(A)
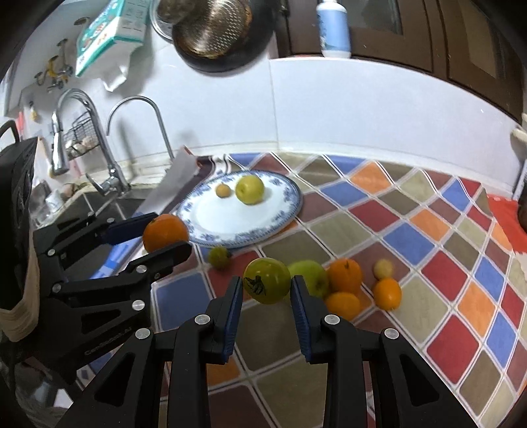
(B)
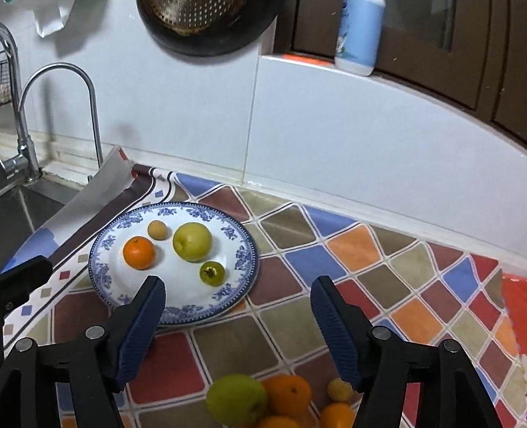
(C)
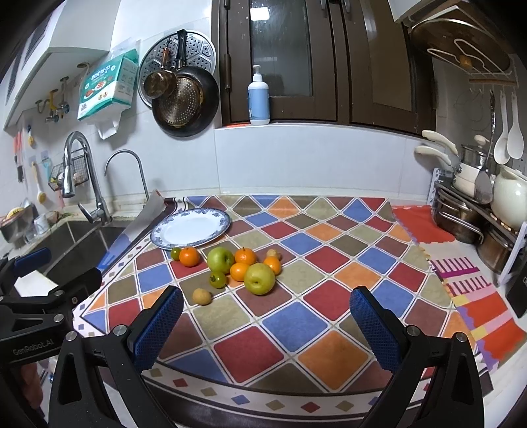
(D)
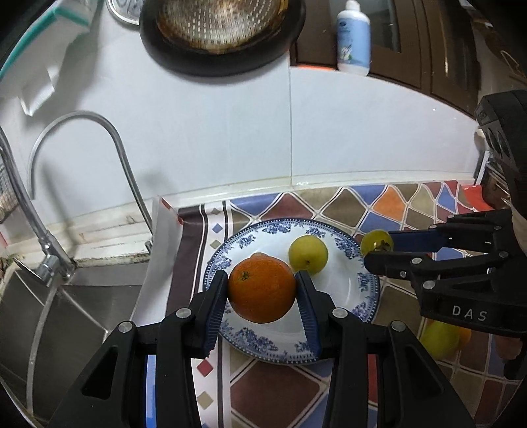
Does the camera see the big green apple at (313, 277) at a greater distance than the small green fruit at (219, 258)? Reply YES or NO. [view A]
NO
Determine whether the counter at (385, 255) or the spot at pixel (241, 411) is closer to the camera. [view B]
The spot at pixel (241, 411), it seems.
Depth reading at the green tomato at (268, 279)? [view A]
It's about 118mm away.
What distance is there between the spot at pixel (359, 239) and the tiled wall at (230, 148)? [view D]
Close to 250mm.
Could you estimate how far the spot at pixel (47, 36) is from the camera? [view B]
The spot at pixel (47, 36) sits about 339mm away.
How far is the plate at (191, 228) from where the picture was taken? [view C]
Looks like 522mm.
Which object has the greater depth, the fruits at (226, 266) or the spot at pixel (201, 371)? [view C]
It's the fruits at (226, 266).
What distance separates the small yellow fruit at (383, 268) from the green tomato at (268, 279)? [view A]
~153mm
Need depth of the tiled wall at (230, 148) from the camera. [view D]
It's roughly 299mm from the lens.
